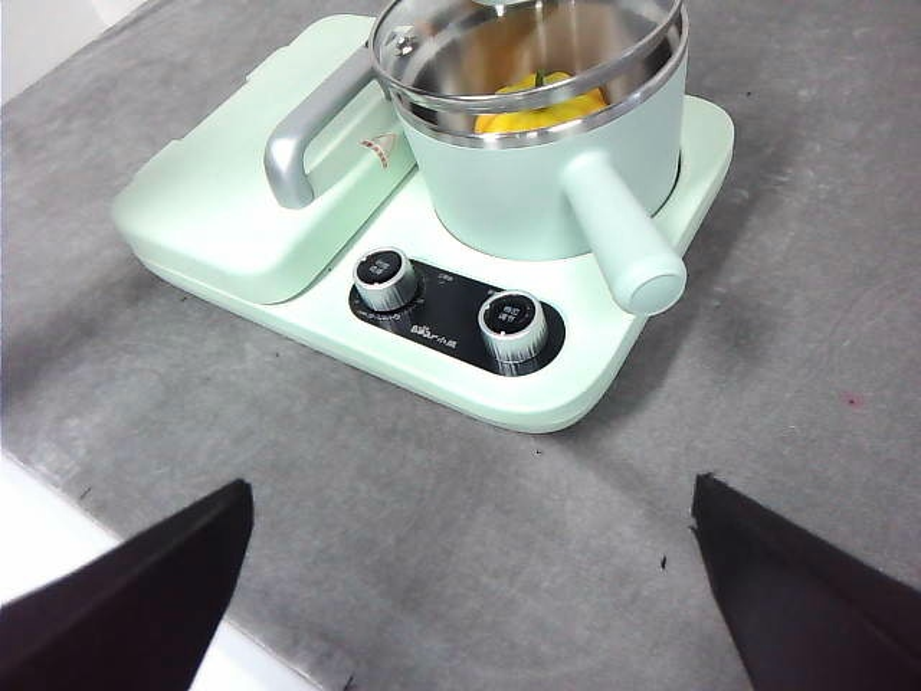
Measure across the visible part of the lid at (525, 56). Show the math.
True span ~ 14.4 cm
Opposite edges: (373, 56), (645, 56)
Span in the image = 645 - 373 = 272 px
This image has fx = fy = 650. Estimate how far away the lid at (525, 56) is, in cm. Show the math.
Distance from the camera = focal length * true span / span in the image = 650 * 14.4 / 272 = 34.4 cm
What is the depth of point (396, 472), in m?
0.368
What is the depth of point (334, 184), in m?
0.396
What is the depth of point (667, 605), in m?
0.298
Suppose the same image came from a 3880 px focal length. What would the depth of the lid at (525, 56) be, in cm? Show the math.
Distance from the camera = focal length * true span / span in the image = 3880 * 14.4 / 272 = 205.4 cm
